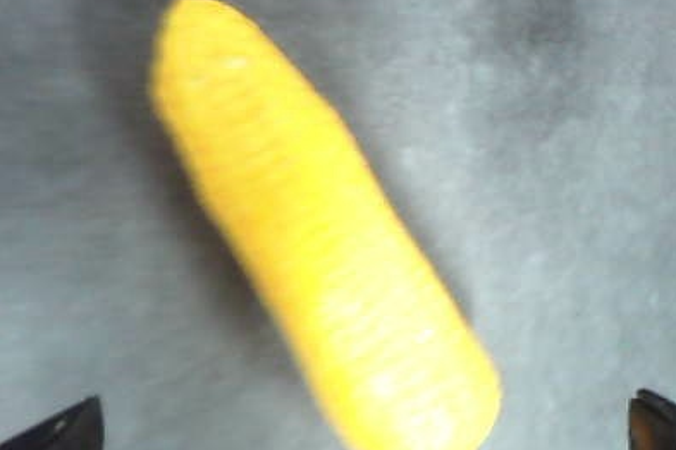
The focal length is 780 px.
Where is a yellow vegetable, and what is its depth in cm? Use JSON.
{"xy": [399, 373], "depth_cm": 19.5}
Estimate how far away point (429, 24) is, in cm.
22.8
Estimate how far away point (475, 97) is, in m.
0.233
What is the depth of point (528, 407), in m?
0.244
